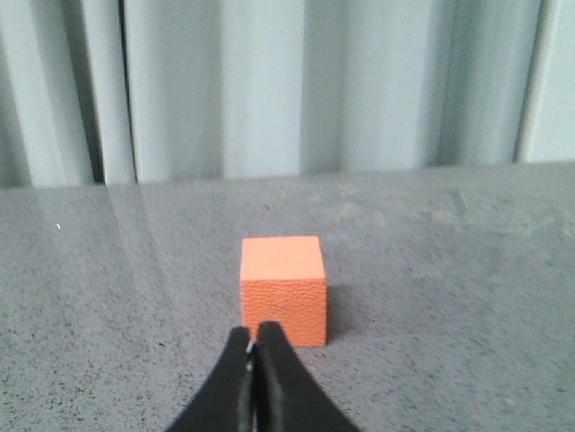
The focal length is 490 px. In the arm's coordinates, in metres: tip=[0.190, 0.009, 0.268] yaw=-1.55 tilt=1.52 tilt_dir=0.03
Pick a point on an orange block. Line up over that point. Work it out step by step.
Orange block: at (284, 283)
Going straight down, the gripper lands: below the picture
Gap right in the picture ~ 0.003 m
Gap up in the picture ~ 0.199 m
Picture right, in the arm's axes = (cos(yaw), sin(yaw)) = (cos(-1.55), sin(-1.55)) = (0.021, -1.000)
Picture up, in the arm's axes = (-sin(yaw), cos(yaw)) = (1.000, 0.021)
Move = gap right * picture right + gap up * picture up = 0.003 * (0.021, -1.000) + 0.199 * (1.000, 0.021) = (0.199, 0.001) m
Target = tip + move = (0.190, 0.009) + (0.199, 0.001) = (0.389, 0.010) m
Length of the move = sqrt(0.199**2 + 0.001**2) = 0.199 m
Already lined up (within 0.02 m)? 0.199 >= 0.02, so no
